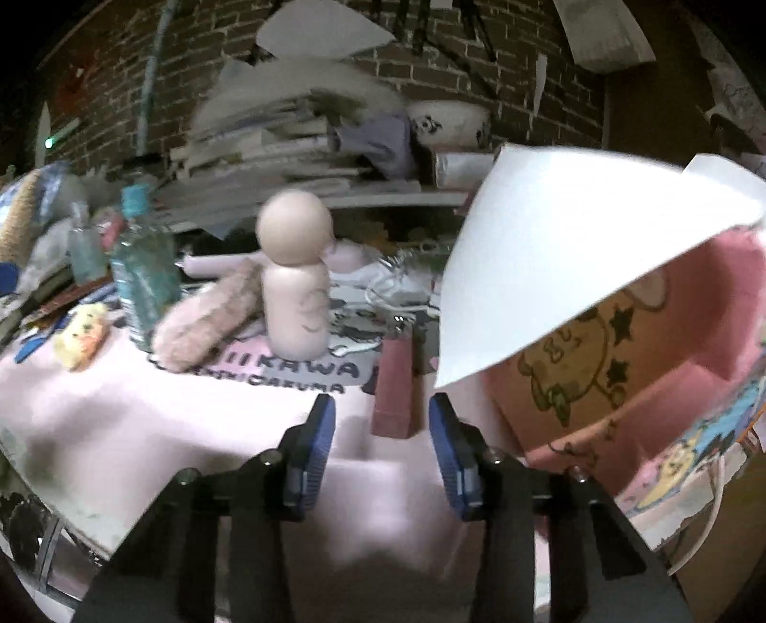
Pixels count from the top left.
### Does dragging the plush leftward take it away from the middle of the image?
yes

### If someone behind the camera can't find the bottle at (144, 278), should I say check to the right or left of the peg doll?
left

